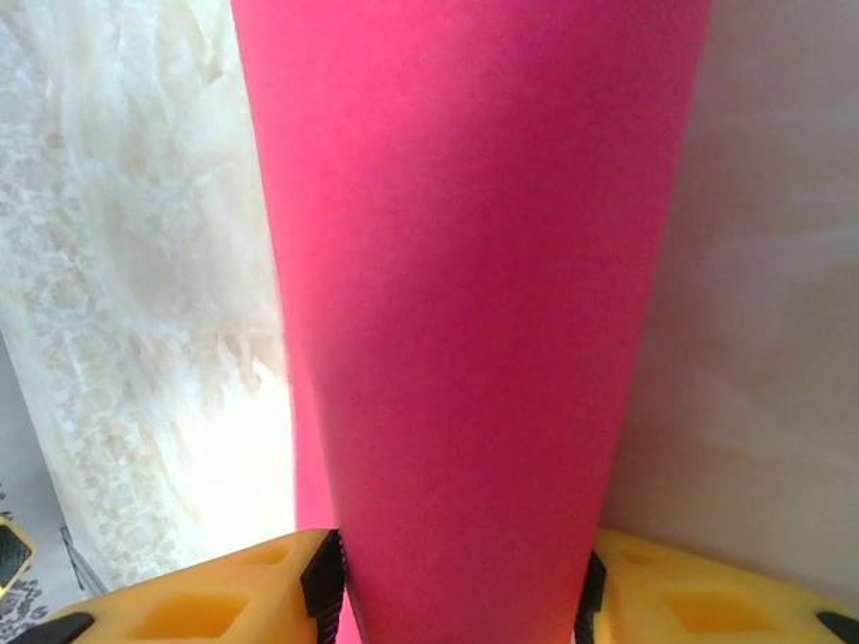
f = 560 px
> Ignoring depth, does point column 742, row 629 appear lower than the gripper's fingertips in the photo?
yes
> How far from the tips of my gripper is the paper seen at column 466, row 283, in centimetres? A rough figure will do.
approximately 5 centimetres
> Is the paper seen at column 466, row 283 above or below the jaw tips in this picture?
above
